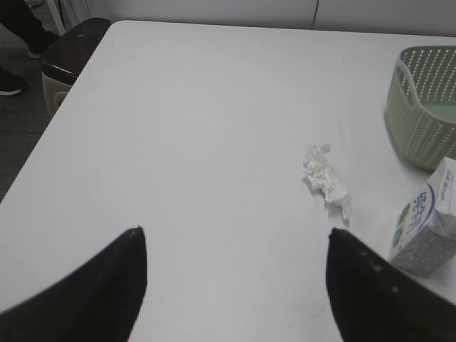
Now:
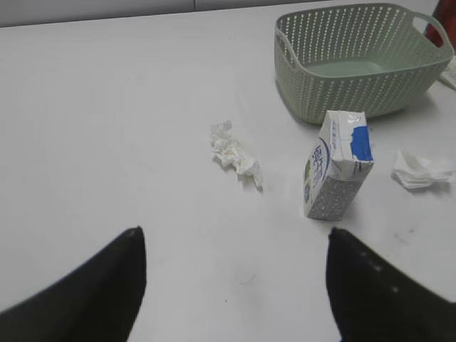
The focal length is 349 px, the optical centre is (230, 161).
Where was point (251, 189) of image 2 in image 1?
[337, 221]
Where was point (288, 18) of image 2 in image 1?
[414, 52]
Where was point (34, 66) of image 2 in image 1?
[160, 62]
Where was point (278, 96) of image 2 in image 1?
[385, 130]
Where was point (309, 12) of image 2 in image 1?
[439, 48]
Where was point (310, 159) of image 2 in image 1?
[411, 203]
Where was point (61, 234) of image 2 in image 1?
[152, 216]
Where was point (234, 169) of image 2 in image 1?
[322, 195]
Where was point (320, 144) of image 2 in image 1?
[426, 190]
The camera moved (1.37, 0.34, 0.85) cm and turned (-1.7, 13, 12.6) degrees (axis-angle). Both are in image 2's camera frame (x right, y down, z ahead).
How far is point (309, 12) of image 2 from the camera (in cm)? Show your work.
Match in image 1: (439, 48)
Lens distortion: small
Without the rotation = (439, 48) rotated by (1.7, -13, -12.6) degrees = (318, 16)
Parallax in x = 318 - 309 = 9 px, too small to triangulate
Estimated depth ≈ 49.1 cm
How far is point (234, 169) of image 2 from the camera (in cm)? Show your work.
Match in image 1: (322, 195)
Lens distortion: small
Without the rotation = (322, 195) rotated by (1.7, -13, -12.6) degrees = (245, 172)
Parallax in x = 245 - 234 = 11 px
Pixels from centre = 245 - 230 = 15 px
Depth = (focal length * move right - pixels from centre * move ahead) / parallax = (349 * 1.37 - 15 * 0.85) / 11 = (478.13 - 12.75) / 11 = 465.38 / 11 = 42.3 cm
